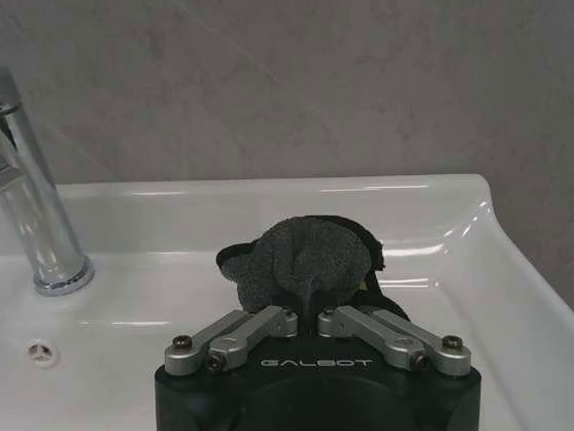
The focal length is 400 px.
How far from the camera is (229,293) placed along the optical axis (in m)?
0.363

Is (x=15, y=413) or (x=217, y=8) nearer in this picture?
(x=217, y=8)

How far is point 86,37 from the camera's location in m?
0.327

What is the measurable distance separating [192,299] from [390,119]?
0.245 m

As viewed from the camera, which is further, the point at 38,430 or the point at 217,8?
the point at 38,430

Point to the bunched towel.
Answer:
(304, 257)

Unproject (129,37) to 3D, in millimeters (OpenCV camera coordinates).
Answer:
(-132, -149, 329)

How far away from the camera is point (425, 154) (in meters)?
0.395

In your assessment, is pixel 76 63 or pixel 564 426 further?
pixel 76 63

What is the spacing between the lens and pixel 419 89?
1.189 ft

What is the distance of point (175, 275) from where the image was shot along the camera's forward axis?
1.250ft

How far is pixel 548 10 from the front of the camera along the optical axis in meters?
0.333

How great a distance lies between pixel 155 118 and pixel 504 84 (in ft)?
1.052

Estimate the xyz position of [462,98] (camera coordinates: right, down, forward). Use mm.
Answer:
(161, -108, 368)

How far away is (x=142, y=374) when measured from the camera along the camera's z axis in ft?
1.126

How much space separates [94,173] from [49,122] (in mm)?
60

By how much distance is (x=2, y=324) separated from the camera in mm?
333

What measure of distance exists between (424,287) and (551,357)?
12.0 centimetres
